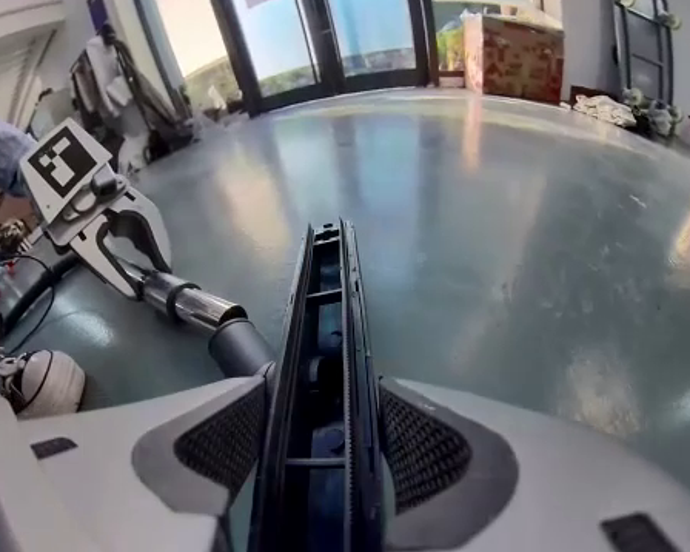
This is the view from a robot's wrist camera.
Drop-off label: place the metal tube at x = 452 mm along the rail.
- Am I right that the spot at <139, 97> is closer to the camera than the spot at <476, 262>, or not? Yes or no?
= No
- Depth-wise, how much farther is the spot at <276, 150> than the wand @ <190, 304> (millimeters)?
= 465
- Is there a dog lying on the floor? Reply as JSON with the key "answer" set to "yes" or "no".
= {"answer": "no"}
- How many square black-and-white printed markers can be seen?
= One marker
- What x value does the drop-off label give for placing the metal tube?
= 452 mm
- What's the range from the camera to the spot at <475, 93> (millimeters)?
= 1200
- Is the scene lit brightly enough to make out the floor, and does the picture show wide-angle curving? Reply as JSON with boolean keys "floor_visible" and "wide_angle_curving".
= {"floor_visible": true, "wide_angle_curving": true}
